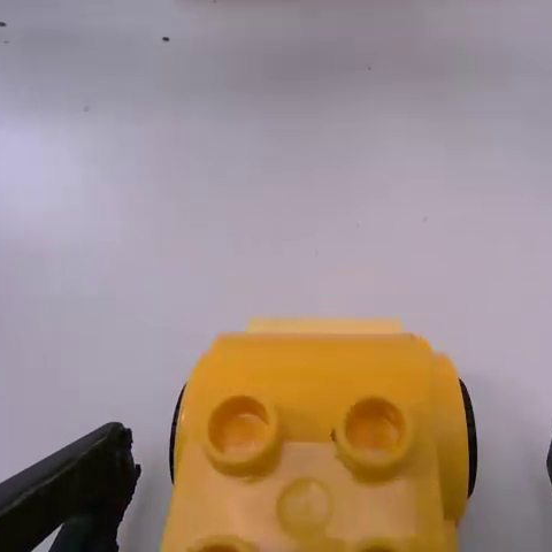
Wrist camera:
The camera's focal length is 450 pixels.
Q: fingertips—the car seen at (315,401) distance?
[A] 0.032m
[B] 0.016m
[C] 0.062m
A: [A]
